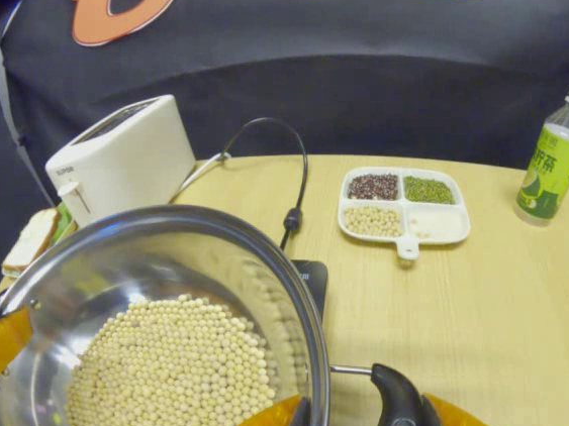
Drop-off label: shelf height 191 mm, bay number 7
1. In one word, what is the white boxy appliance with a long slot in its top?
Toaster
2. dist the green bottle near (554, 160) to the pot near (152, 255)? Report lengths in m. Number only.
0.429
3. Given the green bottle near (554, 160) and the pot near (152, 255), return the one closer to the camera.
pot
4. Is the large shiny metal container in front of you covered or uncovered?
Uncovered, with no lid on
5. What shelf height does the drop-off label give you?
191 mm
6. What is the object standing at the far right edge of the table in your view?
It is a plastic bottle with a green label.
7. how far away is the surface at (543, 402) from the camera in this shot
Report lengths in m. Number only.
0.157
